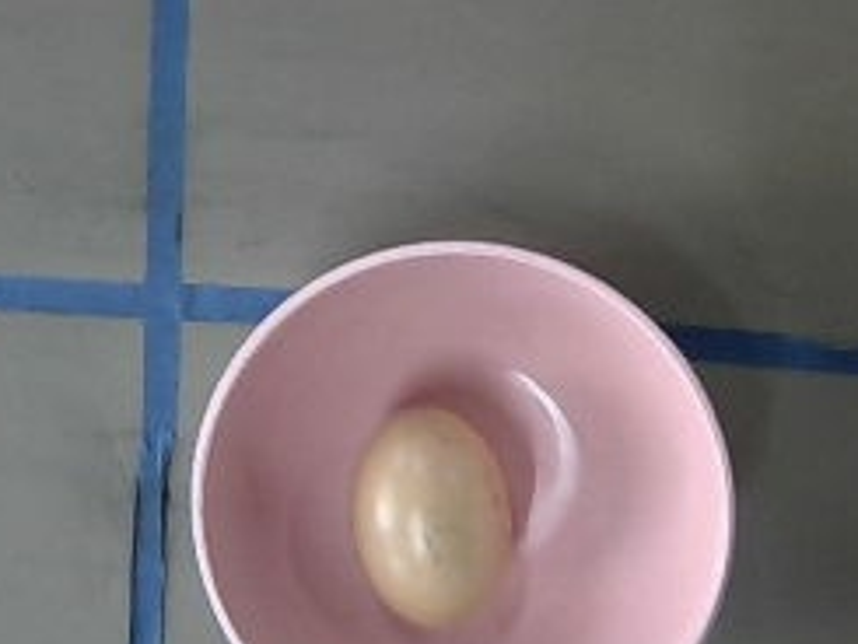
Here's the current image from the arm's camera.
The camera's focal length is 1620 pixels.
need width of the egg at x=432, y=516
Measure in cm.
4.5 cm
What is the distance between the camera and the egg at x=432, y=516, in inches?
17.7 in
